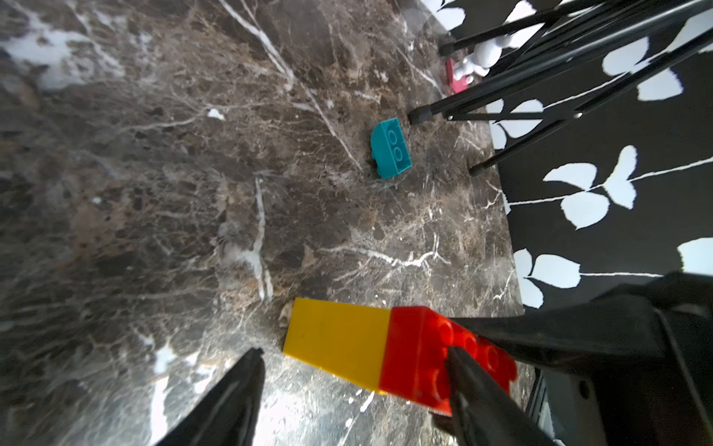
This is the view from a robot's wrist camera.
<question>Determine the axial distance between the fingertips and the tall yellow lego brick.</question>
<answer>Approximately 2.8 centimetres.</answer>
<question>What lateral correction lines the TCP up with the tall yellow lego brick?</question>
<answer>0.8 centimetres to the left.</answer>
